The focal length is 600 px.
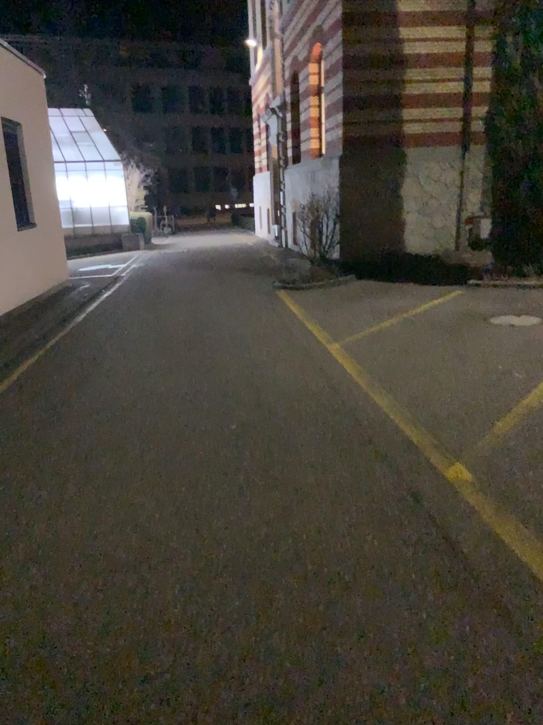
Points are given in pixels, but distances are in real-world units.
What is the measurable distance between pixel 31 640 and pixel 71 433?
2245 mm

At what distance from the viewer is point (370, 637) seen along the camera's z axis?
7.04ft

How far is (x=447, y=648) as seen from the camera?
6.80 ft

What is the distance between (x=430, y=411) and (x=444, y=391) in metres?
0.42

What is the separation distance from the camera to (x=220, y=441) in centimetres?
403

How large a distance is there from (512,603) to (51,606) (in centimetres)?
181

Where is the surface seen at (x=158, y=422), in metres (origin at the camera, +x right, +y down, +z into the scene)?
(-0.84, 0.50, 4.47)

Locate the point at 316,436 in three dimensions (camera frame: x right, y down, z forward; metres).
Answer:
(0.31, 0.55, 4.03)

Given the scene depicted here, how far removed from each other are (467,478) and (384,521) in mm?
654

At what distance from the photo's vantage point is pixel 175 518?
305cm

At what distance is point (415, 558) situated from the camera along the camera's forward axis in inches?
102

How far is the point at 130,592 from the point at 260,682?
0.74 metres

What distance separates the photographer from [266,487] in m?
3.34

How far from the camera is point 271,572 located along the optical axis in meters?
2.56

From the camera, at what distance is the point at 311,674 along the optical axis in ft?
6.55

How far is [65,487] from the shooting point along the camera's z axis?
3471 mm

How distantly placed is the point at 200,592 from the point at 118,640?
0.38 m

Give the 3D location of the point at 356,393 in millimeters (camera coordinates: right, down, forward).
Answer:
(690, 313, 4797)

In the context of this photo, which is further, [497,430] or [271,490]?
[497,430]
